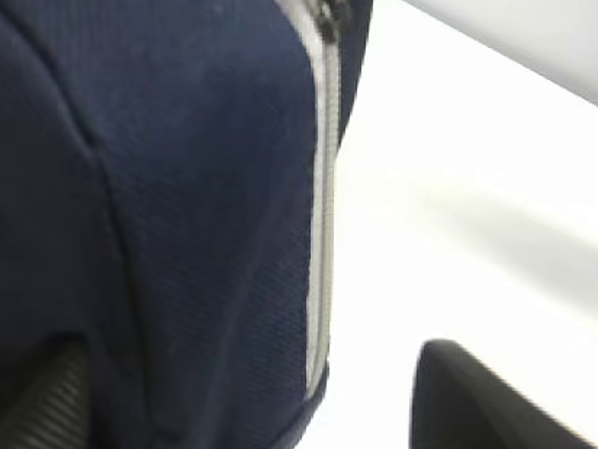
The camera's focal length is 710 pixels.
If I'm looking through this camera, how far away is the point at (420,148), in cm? 48 cm
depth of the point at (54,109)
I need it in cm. 9 cm
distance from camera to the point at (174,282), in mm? 106 mm
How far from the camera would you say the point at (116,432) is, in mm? 121 mm
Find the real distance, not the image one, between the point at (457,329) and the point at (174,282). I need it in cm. 29 cm
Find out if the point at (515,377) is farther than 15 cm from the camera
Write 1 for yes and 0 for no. 1
